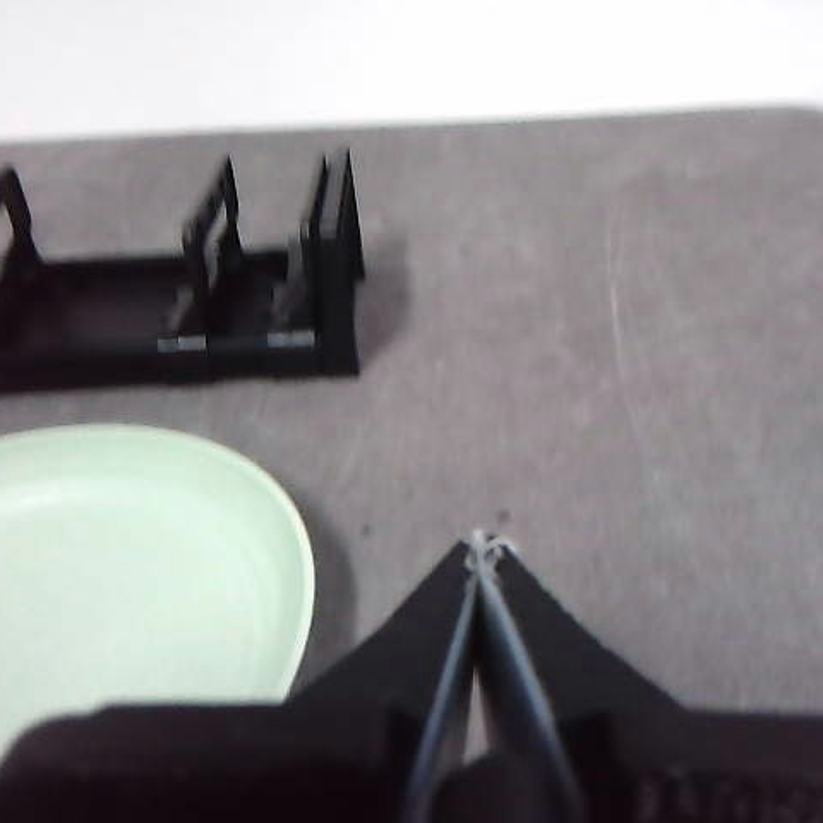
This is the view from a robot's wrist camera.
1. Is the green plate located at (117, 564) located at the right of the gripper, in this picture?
No
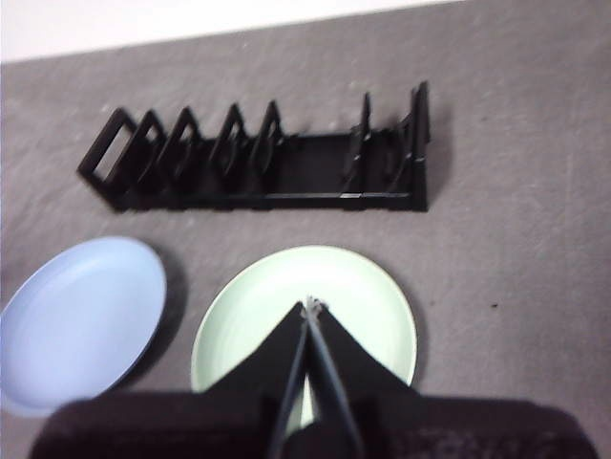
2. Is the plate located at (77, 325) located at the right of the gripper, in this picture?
No
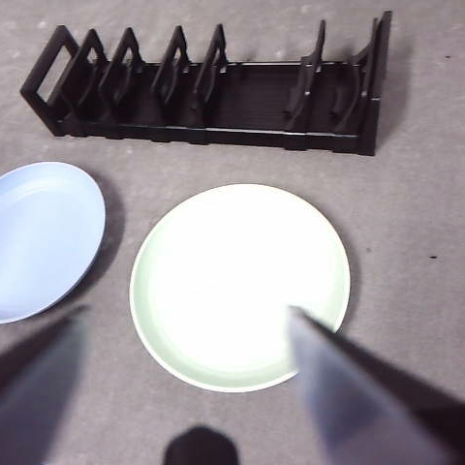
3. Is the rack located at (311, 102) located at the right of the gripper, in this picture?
Yes
